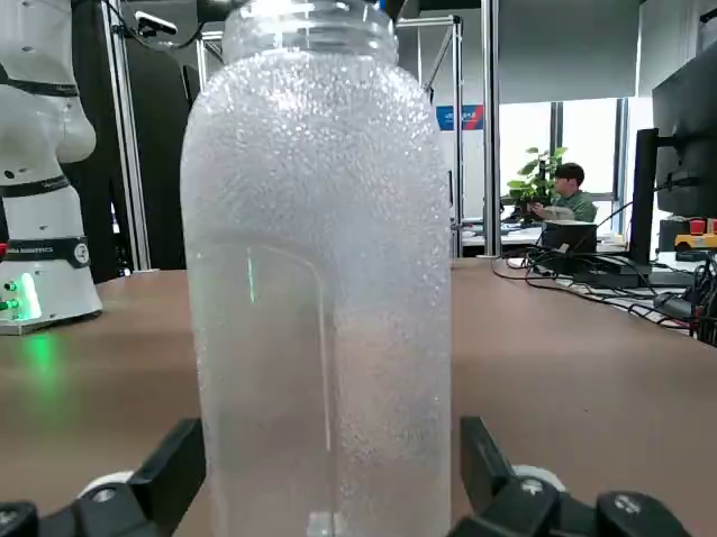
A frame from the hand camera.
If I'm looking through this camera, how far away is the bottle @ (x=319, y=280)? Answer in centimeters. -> 11.8 centimeters.
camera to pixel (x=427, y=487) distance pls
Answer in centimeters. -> Pixel (x=427, y=487) sits about 14.2 centimeters away.
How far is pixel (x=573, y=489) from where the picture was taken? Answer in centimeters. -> Looks like 27.3 centimeters.
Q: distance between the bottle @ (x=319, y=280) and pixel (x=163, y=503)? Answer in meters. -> Around 0.070 meters, point to point.
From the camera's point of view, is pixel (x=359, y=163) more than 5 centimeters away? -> yep
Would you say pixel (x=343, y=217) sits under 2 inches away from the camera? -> nope
